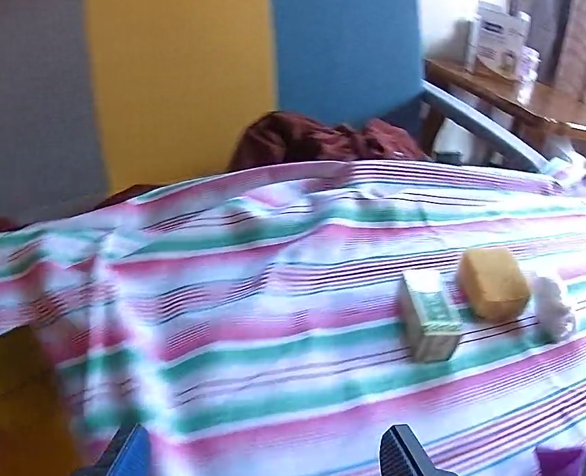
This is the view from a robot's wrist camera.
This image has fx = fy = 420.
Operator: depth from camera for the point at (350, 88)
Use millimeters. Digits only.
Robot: 897
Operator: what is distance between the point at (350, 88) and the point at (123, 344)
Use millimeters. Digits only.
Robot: 798
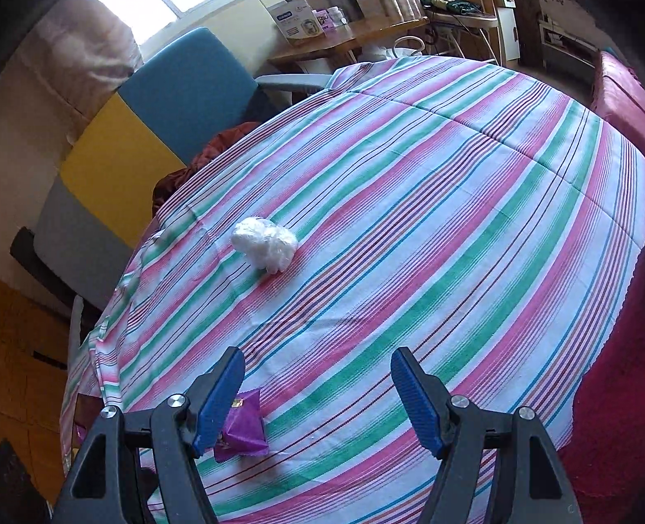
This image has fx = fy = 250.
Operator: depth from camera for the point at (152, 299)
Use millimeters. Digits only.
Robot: 308
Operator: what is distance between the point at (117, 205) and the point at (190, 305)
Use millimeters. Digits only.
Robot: 738
